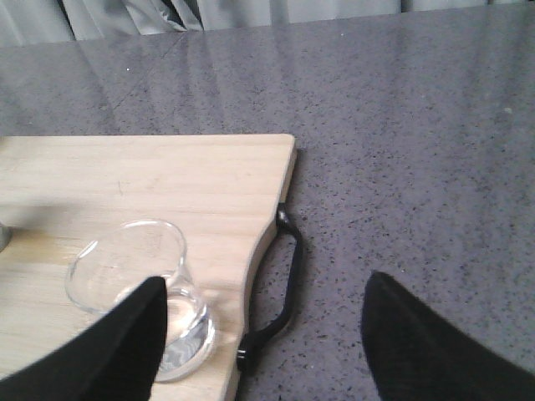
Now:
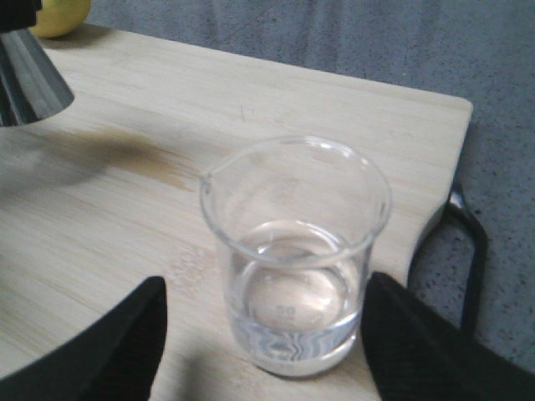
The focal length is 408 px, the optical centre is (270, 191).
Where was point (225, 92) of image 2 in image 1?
[105, 172]
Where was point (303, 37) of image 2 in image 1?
[171, 102]
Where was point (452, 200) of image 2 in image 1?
[281, 217]
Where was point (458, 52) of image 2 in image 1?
[294, 88]
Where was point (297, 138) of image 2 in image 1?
[165, 198]
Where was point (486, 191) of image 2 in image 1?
[310, 201]
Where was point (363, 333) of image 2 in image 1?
on the gripper
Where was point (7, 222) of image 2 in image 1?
out of view
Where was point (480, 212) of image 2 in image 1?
[306, 218]
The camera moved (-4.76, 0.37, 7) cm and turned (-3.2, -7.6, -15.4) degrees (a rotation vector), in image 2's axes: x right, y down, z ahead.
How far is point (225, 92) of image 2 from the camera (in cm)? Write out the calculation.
Same point in image 1: (105, 172)
Lens distortion: small
With the camera's turn undone = (105, 172) rotated by (3.2, 7.6, 15.4) degrees = (177, 116)
Shift in x = 177 - 225 = -48 px
Pixels from centre = 177 - 270 = -93 px
Depth = (focal length * move right - pixels from centre * move ahead) / shift = (408 * (-4.76) - (-93) * 7) / (-48) = (-1942.08 - (-651)) / (-48) = -1291.08 / (-48) = 26.9 cm
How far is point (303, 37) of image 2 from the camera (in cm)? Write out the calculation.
Same point in image 1: (171, 102)
Lens distortion: small
With the camera's turn undone = (171, 102) rotated by (3.2, 7.6, 15.4) degrees = (255, 64)
Shift in x = 255 - 303 = -48 px
Pixels from centre = 255 - 270 = -15 px
Depth = (focal length * move right - pixels from centre * move ahead) / shift = (408 * (-4.76) - (-15) * 7) / (-48) = (-1942.08 - (-105)) / (-48) = -1837.08 / (-48) = 38.3 cm
